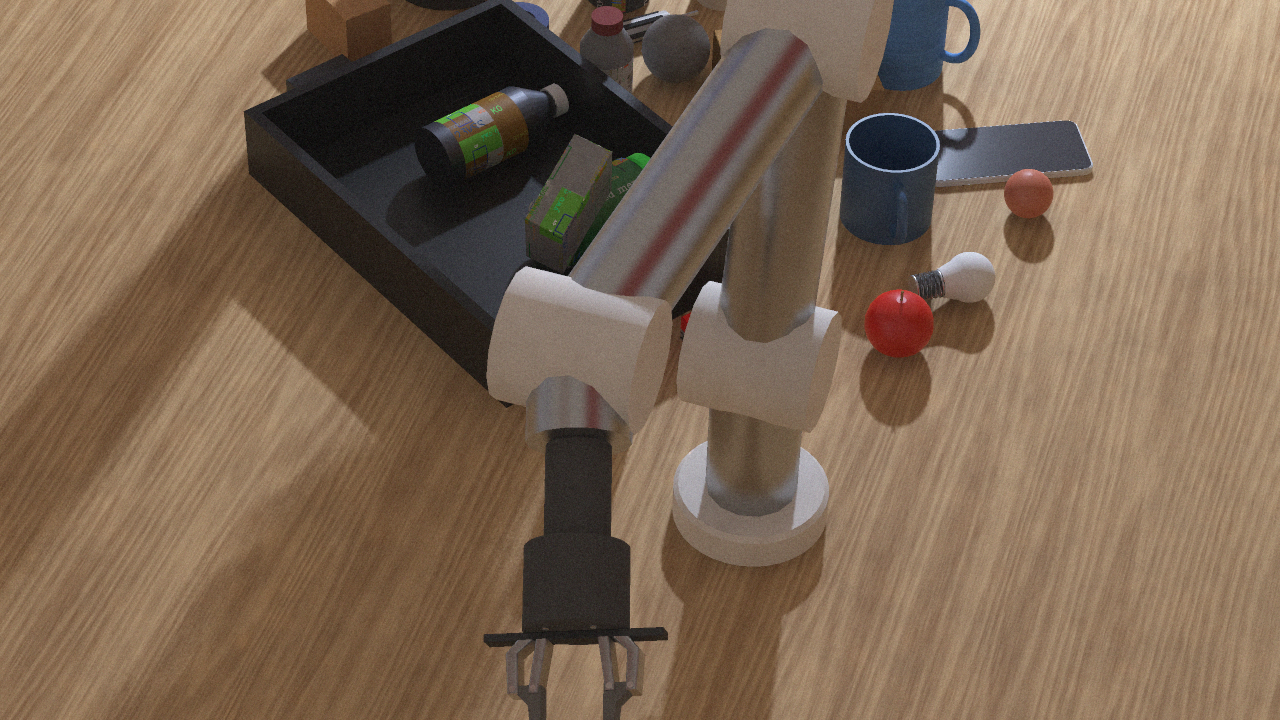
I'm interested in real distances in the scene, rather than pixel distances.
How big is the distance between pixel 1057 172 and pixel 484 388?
60.8 centimetres

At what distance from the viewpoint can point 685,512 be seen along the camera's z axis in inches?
100.28

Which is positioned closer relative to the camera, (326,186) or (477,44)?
(326,186)

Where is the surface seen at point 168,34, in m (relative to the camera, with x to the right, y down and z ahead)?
(-0.466, -0.322, 3.057)

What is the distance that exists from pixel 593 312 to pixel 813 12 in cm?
29.1

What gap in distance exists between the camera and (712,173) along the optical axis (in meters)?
2.249

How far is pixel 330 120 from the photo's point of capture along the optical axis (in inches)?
114.84

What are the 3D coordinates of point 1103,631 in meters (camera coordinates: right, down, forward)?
(0.375, 0.220, 2.504)

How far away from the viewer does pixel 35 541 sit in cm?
255.2

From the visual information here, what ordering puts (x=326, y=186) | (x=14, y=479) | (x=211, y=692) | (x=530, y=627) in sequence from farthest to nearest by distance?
(x=326, y=186), (x=14, y=479), (x=211, y=692), (x=530, y=627)

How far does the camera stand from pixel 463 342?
105.97 inches

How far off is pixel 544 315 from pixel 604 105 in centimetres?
74.3

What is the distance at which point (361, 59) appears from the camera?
291.2cm

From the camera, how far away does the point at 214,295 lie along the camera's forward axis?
277.8 centimetres

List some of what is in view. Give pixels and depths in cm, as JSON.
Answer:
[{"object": "mug", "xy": [889, 178], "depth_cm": 279.3}, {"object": "box", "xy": [568, 203], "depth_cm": 267.6}]

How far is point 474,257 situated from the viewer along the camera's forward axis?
9.246 ft

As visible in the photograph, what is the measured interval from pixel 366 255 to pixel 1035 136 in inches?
25.99

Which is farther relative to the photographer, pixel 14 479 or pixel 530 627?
pixel 14 479
